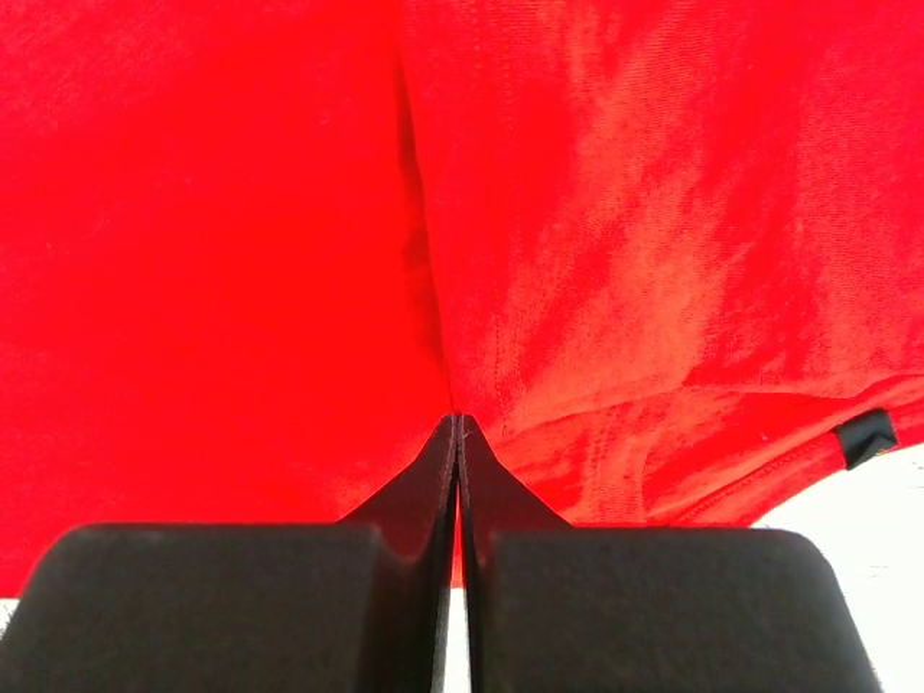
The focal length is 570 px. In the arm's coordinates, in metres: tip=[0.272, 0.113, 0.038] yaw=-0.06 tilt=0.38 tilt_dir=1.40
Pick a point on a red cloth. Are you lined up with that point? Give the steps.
Red cloth: pixel (611, 230)
Where the gripper would land: (455, 395)
Gap right in the image ≈ 0.040 m
Gap up in the image ≈ 0.047 m
Image right, in the arm's axes = (cos(yaw), sin(yaw)) = (cos(-0.06), sin(-0.06)) = (0.998, -0.060)
Image up, in the arm's axes = (-sin(yaw), cos(yaw)) = (0.060, 0.998)
Move = gap right × image right + gap up × image up = 0.040 × (0.998, -0.060) + 0.047 × (0.060, 0.998) = (0.043, 0.045) m
Goal = tip + move = (0.272, 0.113) + (0.043, 0.045) = (0.315, 0.158) m
Distance to move = √(0.043² + 0.045²) = 0.062 m
Lined up (within 0.02 m)? 0.062 ≥ 0.02, so no
